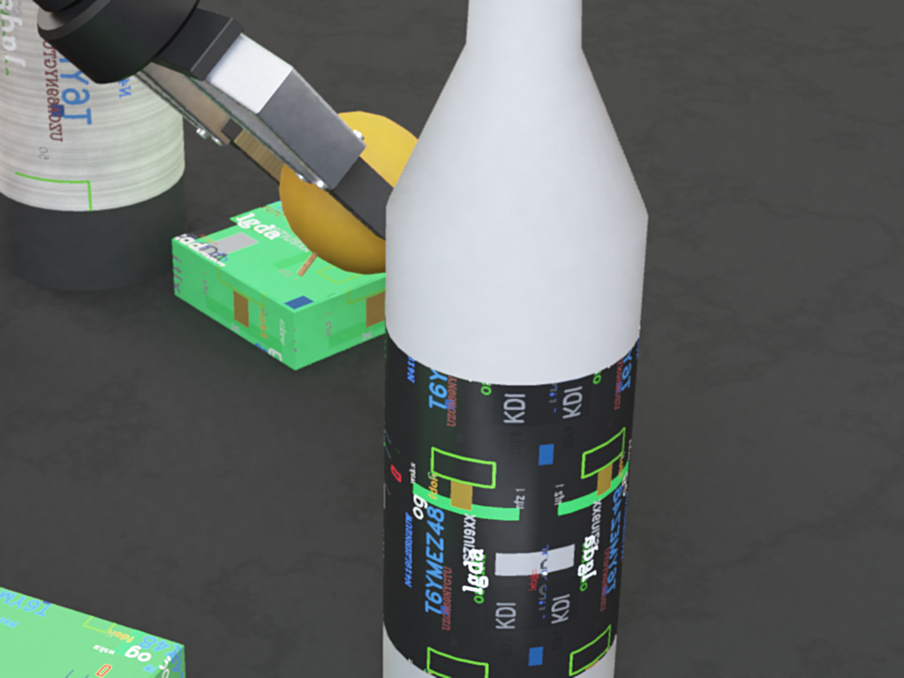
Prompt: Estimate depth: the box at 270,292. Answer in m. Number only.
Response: 0.899

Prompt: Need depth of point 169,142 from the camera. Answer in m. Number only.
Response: 0.951

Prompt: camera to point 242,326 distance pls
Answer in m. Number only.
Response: 0.920

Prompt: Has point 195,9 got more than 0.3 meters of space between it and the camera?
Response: Yes

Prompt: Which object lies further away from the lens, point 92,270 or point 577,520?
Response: point 92,270

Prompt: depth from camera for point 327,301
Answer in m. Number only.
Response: 0.896

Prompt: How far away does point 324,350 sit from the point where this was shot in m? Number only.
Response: 0.907

